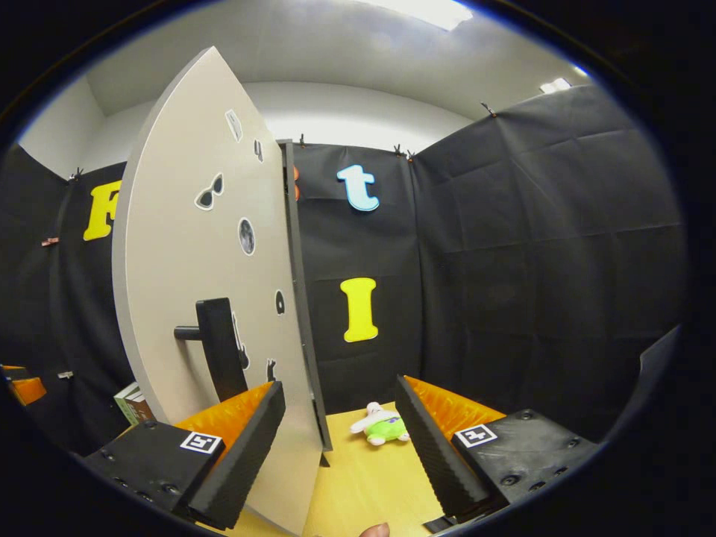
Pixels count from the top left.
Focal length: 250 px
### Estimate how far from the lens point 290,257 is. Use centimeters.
41

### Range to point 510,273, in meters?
0.74

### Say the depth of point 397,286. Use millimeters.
1082

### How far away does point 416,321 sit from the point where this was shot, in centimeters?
111

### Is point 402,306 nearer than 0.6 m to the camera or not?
No.

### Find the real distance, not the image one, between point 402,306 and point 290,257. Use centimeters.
78

